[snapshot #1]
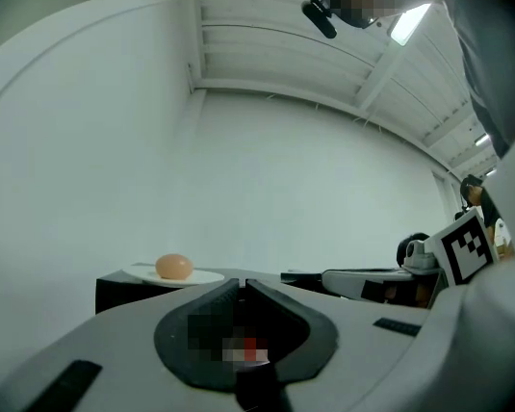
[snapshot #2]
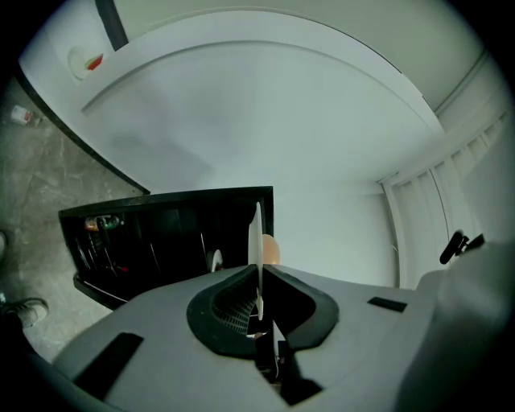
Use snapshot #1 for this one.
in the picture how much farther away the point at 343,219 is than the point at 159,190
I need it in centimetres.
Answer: My estimate is 30.1 cm.
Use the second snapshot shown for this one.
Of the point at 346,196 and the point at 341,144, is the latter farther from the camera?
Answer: No
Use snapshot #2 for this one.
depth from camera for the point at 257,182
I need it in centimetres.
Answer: 103.1 cm from the camera.
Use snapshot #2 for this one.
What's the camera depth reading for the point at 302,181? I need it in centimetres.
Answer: Its depth is about 109.5 cm.
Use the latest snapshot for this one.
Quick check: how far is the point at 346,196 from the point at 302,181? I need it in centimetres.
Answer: About 58.3 cm.
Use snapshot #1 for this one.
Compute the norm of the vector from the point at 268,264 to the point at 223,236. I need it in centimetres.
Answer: ~36.2 cm
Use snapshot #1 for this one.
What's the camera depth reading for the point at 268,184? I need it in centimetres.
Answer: Its depth is about 112.9 cm.
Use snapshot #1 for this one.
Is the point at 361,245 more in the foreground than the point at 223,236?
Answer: No
